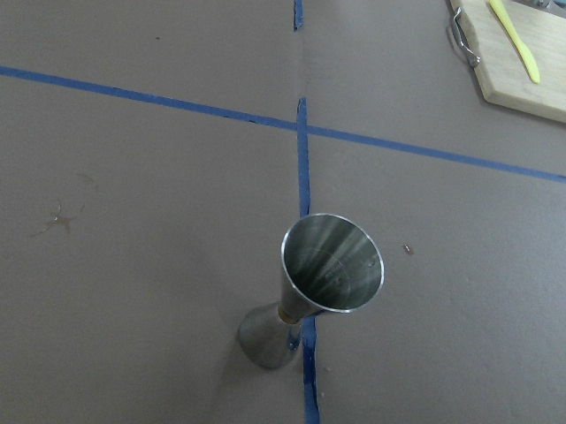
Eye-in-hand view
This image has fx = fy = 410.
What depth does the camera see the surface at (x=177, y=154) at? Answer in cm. Close to 33.4 centimetres.
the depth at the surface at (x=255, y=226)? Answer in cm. It's about 31.8 centimetres away.
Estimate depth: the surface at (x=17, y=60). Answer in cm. 34.1 centimetres, roughly.
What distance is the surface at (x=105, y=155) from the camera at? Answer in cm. About 31.6 centimetres from the camera.
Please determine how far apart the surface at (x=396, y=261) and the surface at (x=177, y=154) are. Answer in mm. Estimated: 199 millimetres.
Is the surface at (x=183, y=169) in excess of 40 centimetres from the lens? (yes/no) no
